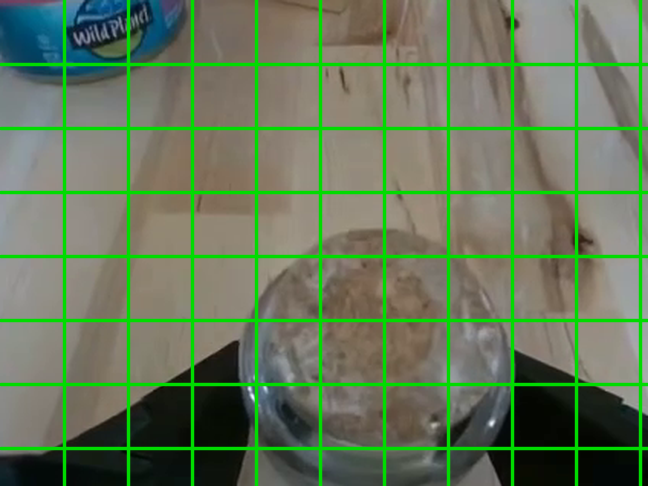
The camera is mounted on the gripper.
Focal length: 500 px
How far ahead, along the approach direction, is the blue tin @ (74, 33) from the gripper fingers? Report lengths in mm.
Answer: 88 millimetres.
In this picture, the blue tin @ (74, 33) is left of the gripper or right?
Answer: Left.
